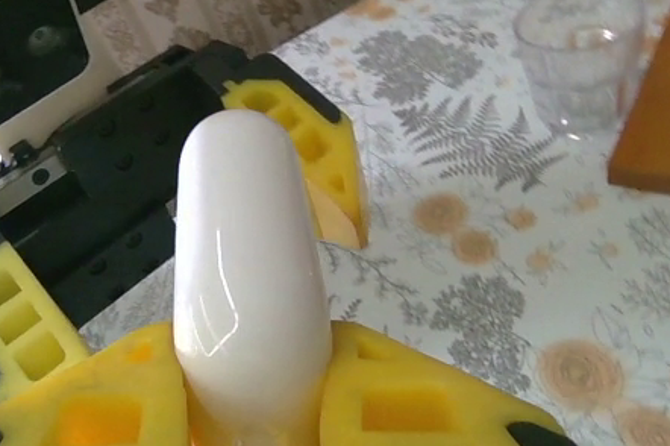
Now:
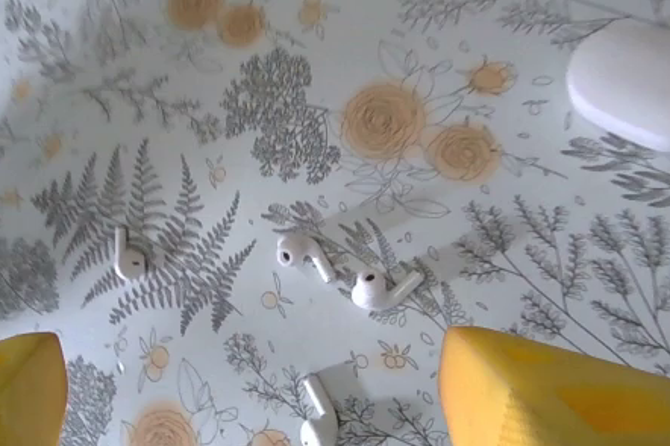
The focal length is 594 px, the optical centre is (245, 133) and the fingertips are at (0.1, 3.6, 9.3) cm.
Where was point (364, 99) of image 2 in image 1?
[567, 349]
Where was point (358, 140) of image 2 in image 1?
[550, 380]
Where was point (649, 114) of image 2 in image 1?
out of view
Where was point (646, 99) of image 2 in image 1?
out of view
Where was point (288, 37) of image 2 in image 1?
[512, 272]
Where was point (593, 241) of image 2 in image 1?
out of view
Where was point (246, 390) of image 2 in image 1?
out of view
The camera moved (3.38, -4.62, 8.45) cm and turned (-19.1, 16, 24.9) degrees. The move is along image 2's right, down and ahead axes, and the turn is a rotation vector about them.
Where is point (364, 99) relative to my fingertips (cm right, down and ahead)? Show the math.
Same point in image 1: (567, 349)
Lens distortion: small
Without the rotation = (567, 349) rotated by (19.1, -16, -24.9) degrees = (386, 35)
Shift in y = 35 - 99 = -64 px
Pixels from centre = 35 - 133 = -98 px
Depth = (focal length × move down - pixels from centre × move ahead) / shift = (594 × (-4.62) - (-98) × 8.45) / (-64) = (-2744.28 - (-828.1)) / (-64) = -1916.18 / (-64) = 29.9 cm
Right of the camera = (x - centre x) × depth / focal length = (364 - 245) × 29.9 / 594 = 6.0 cm
Down from the camera = (y - centre y) × depth / focal length = (99 - 133) × 29.9 / 594 = -1.7 cm
From the fingertips = (right, down, depth) - fingertips = (6.0, -1.7, 29.9) - (0.1, 3.6, 9.3) = (5.9, -5.3, 20.6) cm
Is that point where the fingertips would close? no
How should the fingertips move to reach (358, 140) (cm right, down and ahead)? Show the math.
Same point in image 1: (550, 380)
Lens distortion: small
Without the rotation = (550, 380) rotated by (19.1, -16, -24.9) degrees = (381, 66)
Shift in y = 66 - 140 = -74 px
Pixels from centre = 66 - 133 = -67 px
Depth = (focal length × move down - pixels from centre × move ahead) / shift = (594 × (-4.62) - (-67) × 8.45) / (-74) = (-2744.28 - (-566.15)) / (-74) = -2178.13 / (-74) = 29.4 cm
Right of the camera = (x - centre x) × depth / focal length = (358 - 245) × 29.4 / 594 = 5.6 cm
Down from the camera = (y - centre y) × depth / focal length = (140 - 133) × 29.4 / 594 = 0.3 cm
From the fingertips = (right, down, depth) - fingertips = (5.6, 0.3, 29.4) - (0.1, 3.6, 9.3) = (5.5, -3.3, 20.1) cm
Is that point where the fingertips would close? no
